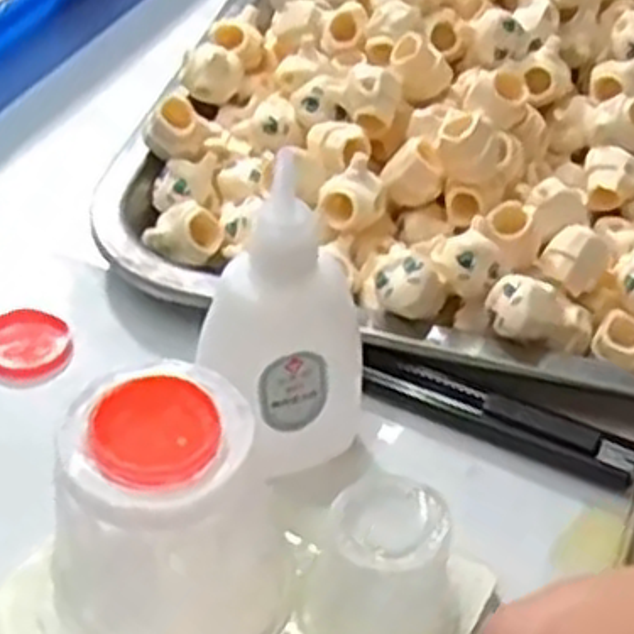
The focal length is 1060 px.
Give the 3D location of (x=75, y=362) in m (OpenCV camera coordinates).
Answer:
(-0.071, 0.014, 0.328)

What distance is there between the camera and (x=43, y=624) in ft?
0.834

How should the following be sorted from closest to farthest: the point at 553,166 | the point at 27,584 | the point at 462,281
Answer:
the point at 27,584 < the point at 462,281 < the point at 553,166

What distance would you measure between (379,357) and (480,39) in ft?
0.424

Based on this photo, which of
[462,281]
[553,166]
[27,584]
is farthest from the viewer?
[553,166]

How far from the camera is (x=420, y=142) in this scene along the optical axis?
348mm

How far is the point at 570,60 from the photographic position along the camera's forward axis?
39.9cm

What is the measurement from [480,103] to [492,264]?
6.7 cm

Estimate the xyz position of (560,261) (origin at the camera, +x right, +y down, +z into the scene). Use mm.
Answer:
(77, -18, 329)

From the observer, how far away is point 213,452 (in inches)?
8.70

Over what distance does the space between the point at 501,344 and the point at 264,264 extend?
0.095m

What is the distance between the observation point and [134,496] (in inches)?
8.36

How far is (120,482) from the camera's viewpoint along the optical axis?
213 millimetres

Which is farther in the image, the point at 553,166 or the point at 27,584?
the point at 553,166

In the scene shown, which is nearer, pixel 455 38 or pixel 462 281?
pixel 462 281

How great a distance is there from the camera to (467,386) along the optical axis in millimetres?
318

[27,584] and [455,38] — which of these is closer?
[27,584]

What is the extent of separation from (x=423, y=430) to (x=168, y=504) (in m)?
0.118

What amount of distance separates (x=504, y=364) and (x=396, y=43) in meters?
0.125

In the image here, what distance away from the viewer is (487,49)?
377mm

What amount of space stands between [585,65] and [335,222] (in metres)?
0.130

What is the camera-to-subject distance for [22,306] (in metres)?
0.341

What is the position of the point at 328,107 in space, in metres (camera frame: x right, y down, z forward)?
(0.005, -0.070, 0.365)
